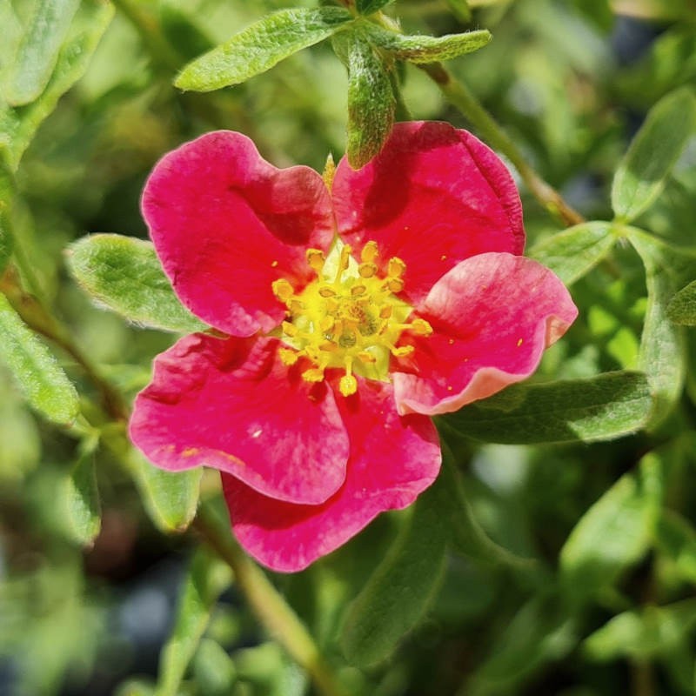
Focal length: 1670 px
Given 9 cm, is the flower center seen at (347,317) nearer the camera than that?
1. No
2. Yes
1
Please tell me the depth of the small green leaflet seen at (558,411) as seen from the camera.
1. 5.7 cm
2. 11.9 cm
2
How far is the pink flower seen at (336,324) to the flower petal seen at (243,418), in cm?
1.2 cm
